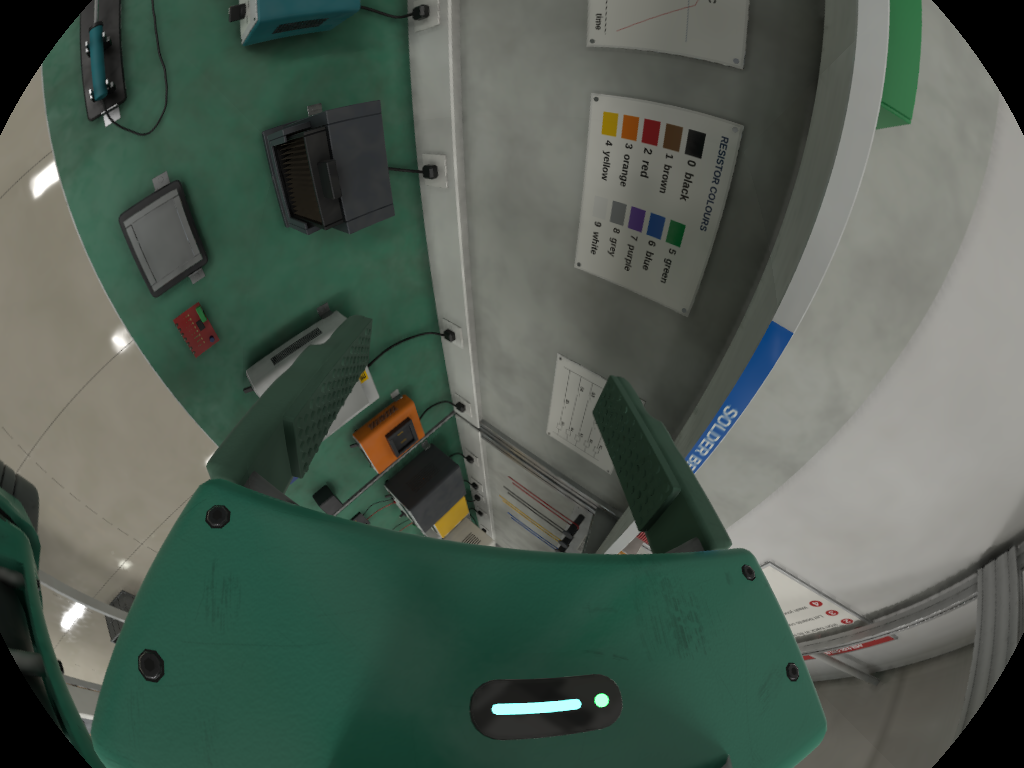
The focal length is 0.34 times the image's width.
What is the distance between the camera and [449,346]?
39.52 inches

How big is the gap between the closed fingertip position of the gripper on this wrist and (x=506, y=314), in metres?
0.657

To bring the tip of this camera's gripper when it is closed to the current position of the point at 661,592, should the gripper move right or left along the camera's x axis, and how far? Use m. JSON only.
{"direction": "right", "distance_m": 0.034}

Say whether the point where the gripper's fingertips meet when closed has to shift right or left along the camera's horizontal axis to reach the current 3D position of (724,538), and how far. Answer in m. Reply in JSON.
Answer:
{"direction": "right", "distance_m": 0.068}

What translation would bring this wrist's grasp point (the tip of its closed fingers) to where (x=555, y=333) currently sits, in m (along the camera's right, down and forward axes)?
(0.101, -0.100, 0.569)

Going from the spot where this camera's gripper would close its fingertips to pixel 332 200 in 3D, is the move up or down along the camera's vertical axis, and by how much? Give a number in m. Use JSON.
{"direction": "up", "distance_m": 0.233}

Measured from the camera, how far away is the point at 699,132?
1.003 feet

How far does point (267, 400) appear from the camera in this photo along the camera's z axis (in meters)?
0.072

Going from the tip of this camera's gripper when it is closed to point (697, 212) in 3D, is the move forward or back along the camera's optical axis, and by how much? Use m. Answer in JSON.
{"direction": "forward", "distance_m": 0.233}

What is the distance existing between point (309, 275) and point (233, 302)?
0.167 metres

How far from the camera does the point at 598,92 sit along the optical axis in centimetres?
35.1

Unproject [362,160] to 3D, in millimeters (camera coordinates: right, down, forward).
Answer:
(-198, -296, 357)

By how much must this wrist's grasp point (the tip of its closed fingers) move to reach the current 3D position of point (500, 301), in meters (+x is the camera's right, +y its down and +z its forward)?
(-0.017, -0.183, 0.625)

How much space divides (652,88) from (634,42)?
0.073 m

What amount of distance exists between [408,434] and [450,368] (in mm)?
248

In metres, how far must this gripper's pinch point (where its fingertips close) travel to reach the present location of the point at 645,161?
0.429

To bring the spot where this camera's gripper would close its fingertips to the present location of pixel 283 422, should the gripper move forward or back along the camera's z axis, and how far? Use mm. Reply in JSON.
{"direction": "back", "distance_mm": 75}

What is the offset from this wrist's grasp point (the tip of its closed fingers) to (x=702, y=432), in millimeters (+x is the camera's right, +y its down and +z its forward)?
(179, 50, 126)

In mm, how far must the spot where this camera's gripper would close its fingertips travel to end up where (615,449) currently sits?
62

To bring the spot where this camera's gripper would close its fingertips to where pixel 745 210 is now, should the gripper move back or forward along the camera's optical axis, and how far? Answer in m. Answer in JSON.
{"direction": "forward", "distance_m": 0.187}
